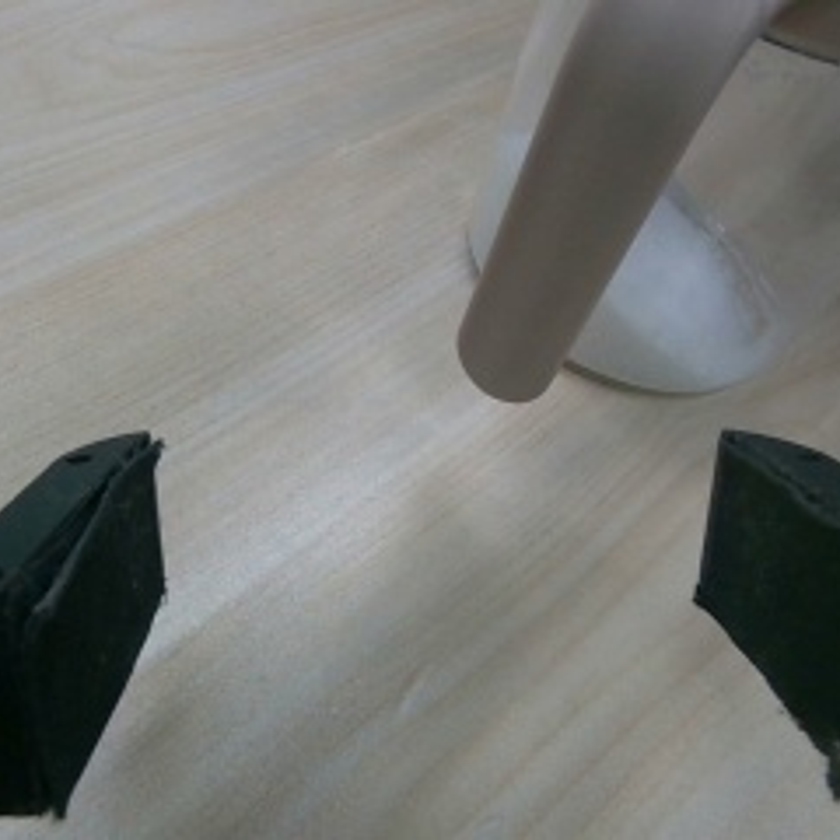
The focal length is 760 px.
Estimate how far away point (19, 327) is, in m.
0.148
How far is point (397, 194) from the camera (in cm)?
18.6
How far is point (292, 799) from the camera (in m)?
0.109
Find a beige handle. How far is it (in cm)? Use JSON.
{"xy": [656, 54], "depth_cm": 8.4}
